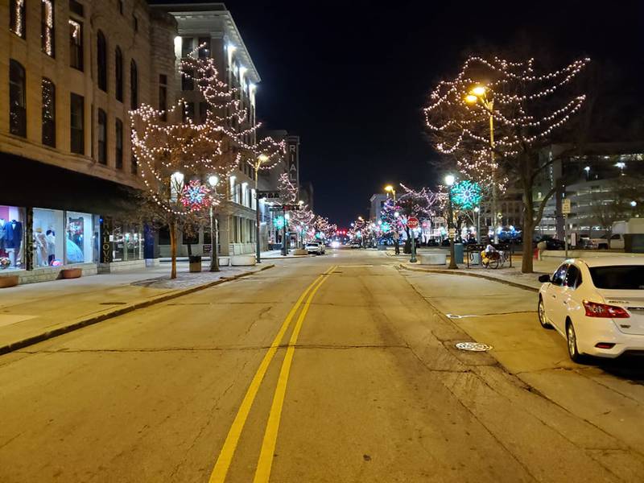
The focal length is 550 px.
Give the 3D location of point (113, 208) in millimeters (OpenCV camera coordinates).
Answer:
(-10759, -1679, 28141)

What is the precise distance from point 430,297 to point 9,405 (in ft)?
41.7

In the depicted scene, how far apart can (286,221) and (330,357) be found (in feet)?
202

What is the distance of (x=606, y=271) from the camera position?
820 centimetres

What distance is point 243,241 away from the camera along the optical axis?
61.9m

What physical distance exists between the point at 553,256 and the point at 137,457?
3733 cm

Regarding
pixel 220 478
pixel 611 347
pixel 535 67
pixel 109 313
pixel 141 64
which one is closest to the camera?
pixel 220 478

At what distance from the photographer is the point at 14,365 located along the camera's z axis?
852cm

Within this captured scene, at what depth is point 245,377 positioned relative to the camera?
24.0ft

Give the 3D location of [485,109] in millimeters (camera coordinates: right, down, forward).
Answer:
(6474, -5202, 21594)

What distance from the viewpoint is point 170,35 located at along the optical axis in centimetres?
3700

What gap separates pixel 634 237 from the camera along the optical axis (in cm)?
2889

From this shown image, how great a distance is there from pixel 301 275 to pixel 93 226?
10795 millimetres

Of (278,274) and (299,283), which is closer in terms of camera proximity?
(299,283)

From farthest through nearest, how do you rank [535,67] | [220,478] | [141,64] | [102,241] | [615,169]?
[615,169], [141,64], [102,241], [535,67], [220,478]

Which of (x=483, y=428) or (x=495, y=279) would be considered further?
(x=495, y=279)

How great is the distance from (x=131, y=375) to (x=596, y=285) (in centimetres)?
667

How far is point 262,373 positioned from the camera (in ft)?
24.7

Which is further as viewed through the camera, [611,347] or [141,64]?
[141,64]

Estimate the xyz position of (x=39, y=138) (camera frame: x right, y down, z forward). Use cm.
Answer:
(-1154, -419, 2228)

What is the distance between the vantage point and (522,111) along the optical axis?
70.9 feet

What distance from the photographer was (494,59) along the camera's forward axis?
21.6 meters

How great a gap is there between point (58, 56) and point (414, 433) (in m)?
24.8
